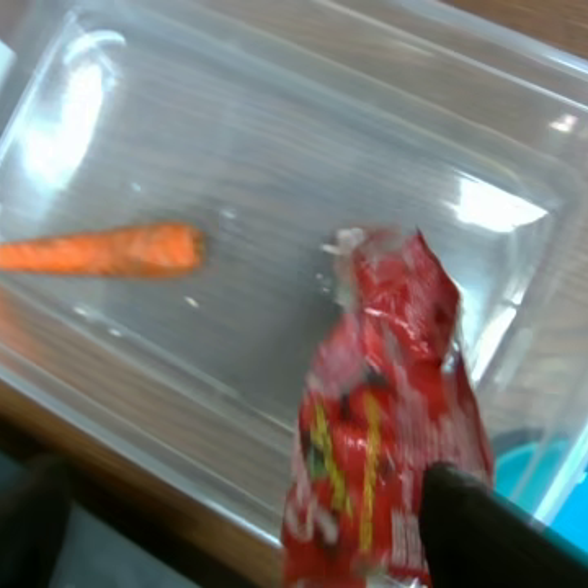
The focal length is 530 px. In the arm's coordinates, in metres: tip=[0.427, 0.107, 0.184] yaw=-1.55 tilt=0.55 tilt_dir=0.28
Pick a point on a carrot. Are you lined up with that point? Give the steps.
Carrot: at (155, 250)
Spot straight below the gripper: (301, 385)
Gap right in the image ~ -0.072 m
Gap up in the image ~ 0.070 m
Image right, in the arm's axes = (cos(yaw), sin(yaw)) = (cos(-1.55), sin(-1.55)) = (0.021, -1.000)
Image up, in the arm's axes = (-sin(yaw), cos(yaw)) = (1.000, 0.021)
Move = gap right * image right + gap up * image up = -0.072 * (0.021, -1.000) + 0.070 * (1.000, 0.021) = (0.068, 0.073) m
Target = tip + move = (0.427, 0.107) + (0.068, 0.073) = (0.495, 0.180) m
Distance to move = sqrt(0.068**2 + 0.073**2) = 0.100 m
Lined up (within 0.02 m)? 0.100 >= 0.02, so no
